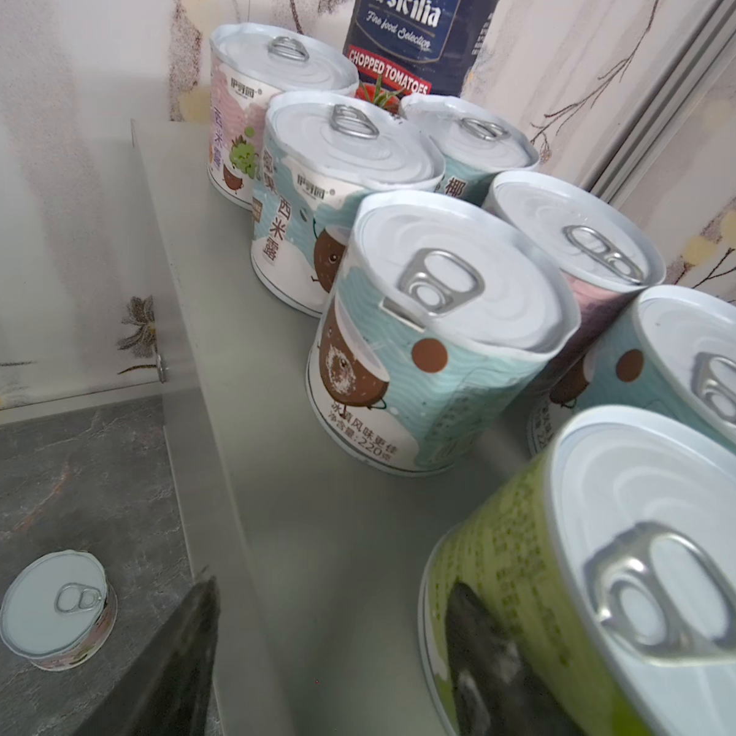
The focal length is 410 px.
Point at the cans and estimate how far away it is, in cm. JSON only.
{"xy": [448, 332], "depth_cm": 10.1}
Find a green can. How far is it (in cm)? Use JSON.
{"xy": [622, 606], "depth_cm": 7.2}
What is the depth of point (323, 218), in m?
0.152
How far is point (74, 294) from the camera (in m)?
0.445
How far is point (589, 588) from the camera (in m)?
0.073
